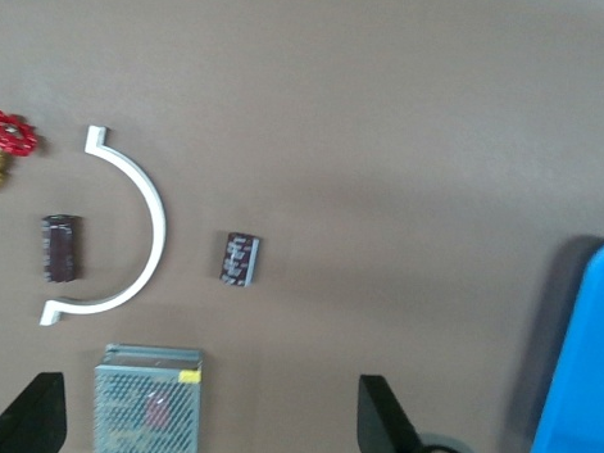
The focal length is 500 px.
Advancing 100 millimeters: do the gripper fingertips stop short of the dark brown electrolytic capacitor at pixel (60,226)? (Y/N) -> Y
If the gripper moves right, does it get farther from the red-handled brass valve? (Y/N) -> Y
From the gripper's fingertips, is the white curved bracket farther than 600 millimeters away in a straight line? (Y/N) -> N
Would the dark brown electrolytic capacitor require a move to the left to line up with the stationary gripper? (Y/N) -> N
